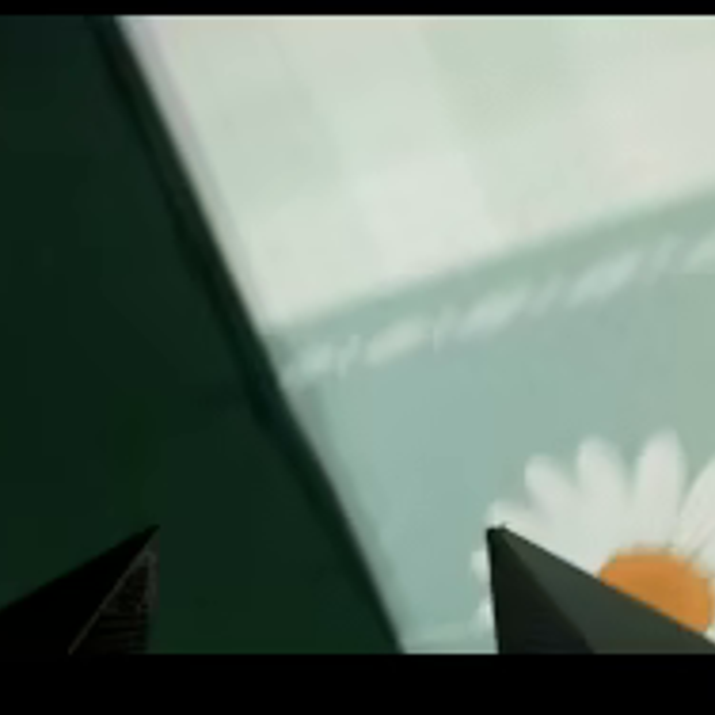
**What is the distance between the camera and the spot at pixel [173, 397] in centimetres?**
I'd say 33.2 centimeters.

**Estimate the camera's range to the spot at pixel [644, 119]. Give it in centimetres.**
27.0 centimeters from the camera.

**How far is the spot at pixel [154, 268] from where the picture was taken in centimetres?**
The depth is 32.1 centimeters.

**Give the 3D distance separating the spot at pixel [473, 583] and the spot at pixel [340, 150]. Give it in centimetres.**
They're about 16.6 centimeters apart.

